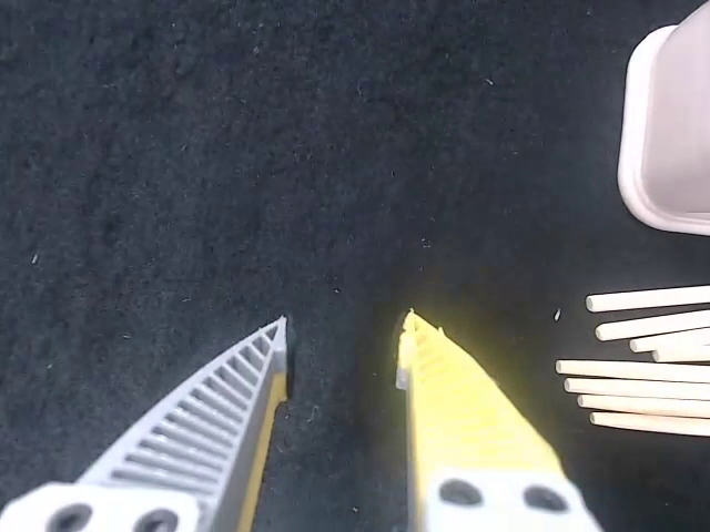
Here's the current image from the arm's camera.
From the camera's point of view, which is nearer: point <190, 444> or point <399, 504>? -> Point <190, 444>.
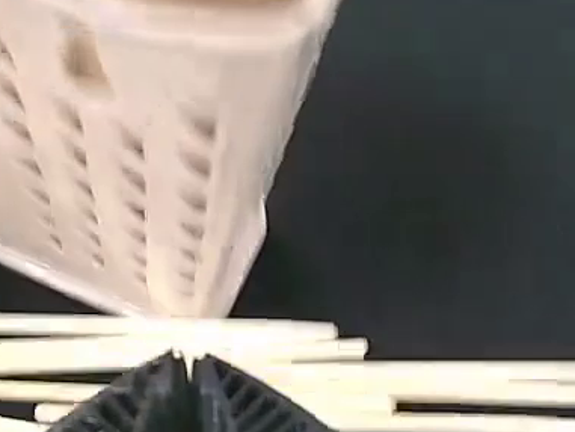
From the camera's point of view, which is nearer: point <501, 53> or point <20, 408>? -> Point <20, 408>.
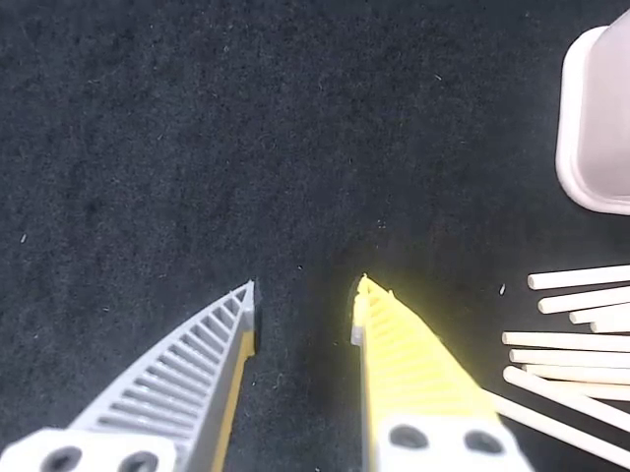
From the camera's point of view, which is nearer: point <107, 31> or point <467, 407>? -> Point <467, 407>.
